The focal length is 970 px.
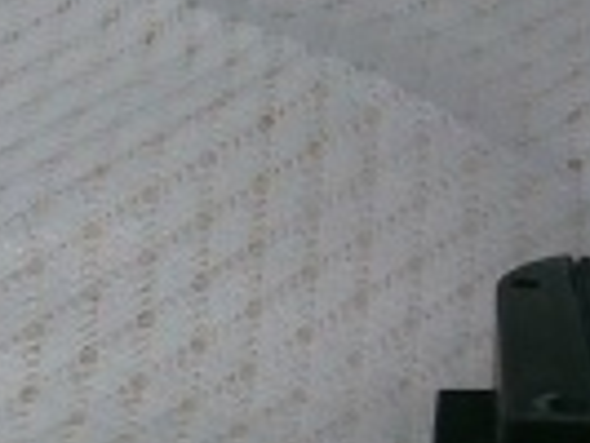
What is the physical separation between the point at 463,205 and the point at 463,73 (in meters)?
0.02

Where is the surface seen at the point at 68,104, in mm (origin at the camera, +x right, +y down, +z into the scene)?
(-29, -15, 135)

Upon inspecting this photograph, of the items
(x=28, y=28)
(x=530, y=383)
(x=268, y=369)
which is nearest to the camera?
(x=530, y=383)

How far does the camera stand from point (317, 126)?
128mm

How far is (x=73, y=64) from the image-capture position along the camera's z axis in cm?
13.8

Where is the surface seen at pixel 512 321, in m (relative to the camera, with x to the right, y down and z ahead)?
(0.020, 0.009, 0.085)

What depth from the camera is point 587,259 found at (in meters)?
0.11

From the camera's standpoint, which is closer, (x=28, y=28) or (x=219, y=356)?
(x=219, y=356)

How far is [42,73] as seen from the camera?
0.453 feet

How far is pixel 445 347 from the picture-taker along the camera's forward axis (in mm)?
105

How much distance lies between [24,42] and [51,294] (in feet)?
0.12

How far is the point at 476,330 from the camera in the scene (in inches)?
4.14

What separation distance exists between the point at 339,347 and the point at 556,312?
3.6cm

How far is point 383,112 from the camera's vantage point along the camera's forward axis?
128mm

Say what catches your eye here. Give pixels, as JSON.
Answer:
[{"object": "mesh", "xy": [95, 179]}]

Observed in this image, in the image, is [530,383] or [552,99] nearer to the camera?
[530,383]

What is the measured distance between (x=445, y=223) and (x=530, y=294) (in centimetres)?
3.2

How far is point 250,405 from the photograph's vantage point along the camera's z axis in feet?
0.38
